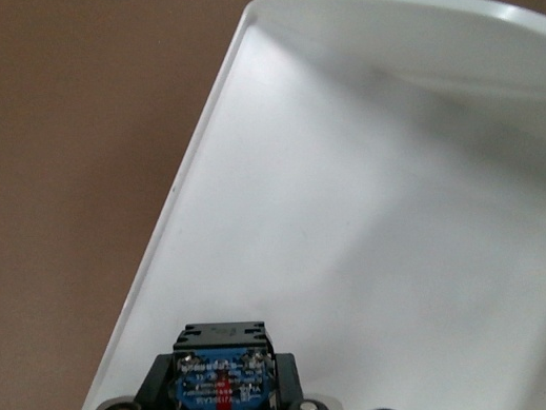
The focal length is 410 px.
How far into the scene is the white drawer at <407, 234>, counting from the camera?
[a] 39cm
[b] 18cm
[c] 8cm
[b] 18cm
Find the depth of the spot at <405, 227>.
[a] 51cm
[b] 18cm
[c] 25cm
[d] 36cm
[b] 18cm
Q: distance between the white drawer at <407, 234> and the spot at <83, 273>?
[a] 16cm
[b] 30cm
[b] 30cm
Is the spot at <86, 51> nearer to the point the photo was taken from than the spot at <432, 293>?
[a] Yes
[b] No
[b] No
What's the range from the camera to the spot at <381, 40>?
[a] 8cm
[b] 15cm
[b] 15cm
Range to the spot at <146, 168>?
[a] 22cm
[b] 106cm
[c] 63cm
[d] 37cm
[d] 37cm
